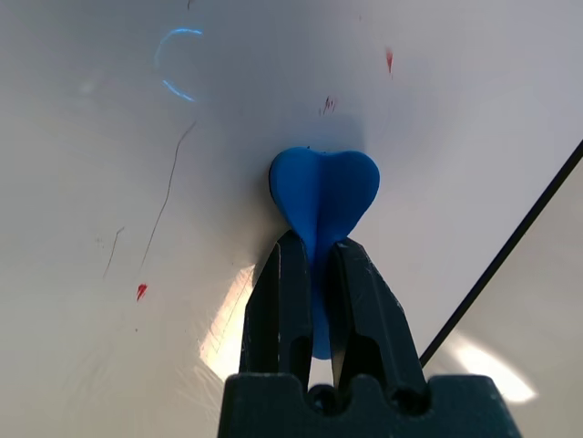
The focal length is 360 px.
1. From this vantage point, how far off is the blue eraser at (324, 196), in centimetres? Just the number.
11.4
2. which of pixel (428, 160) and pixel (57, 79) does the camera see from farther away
pixel (428, 160)
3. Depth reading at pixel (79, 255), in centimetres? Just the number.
12.6
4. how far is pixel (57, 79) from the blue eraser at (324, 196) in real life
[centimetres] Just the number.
8.7
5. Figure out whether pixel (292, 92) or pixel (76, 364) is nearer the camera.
pixel (292, 92)
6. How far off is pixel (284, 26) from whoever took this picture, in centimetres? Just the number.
10.9
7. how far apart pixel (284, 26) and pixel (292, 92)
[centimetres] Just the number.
1.9
